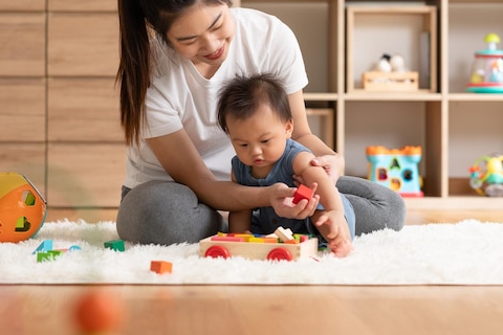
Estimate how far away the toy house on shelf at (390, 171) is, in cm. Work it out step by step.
Endpoints: (366, 159), (421, 159)
Actual size ≈ 22.9 cm
Size in the image = 421 − 366 = 55 px
Focal length ≈ 840 px
Depth = focal length × actual size ÷ size in the image = 840 × 22.9 ÷ 55 = 349.7 cm
